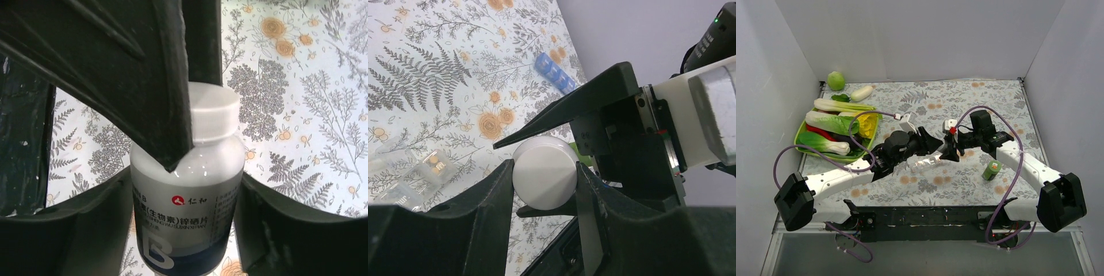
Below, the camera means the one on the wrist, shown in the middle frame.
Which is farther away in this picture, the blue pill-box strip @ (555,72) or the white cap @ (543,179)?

The blue pill-box strip

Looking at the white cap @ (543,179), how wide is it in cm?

3.7 centimetres

